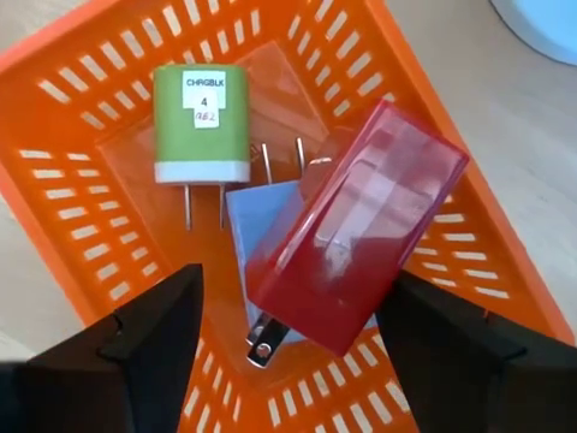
Given the green charger @ (194, 125) and the red translucent block @ (354, 229), return the one closer to the camera.
(A) the red translucent block
(B) the green charger

A

At what distance from the camera does the surface at (360, 73) appear?
(A) 12.4 centimeters
(B) 20.0 centimeters

A

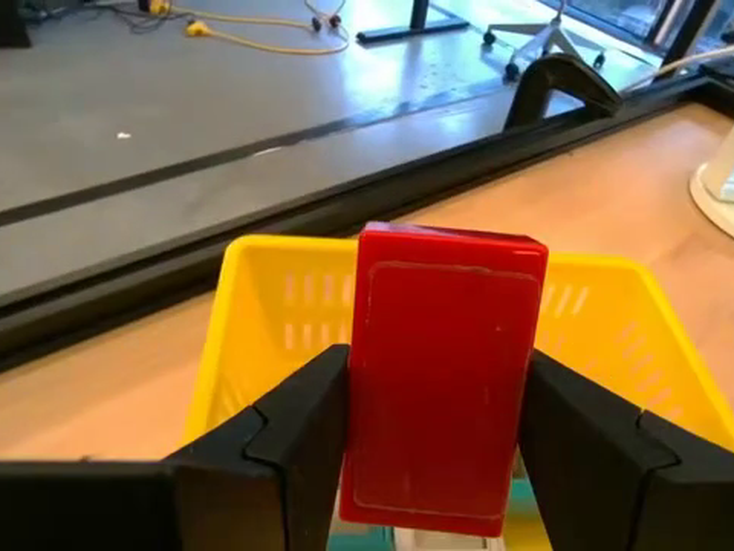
Given the yellow bin @ (248, 331) and the red block @ (442, 381), return the one closer to the camera.
(A) the red block
(B) the yellow bin

A

At what distance from the camera does the surface at (402, 391) appear?
(A) 23.7 centimeters
(B) 14.8 centimeters
(C) 9.2 centimeters

C

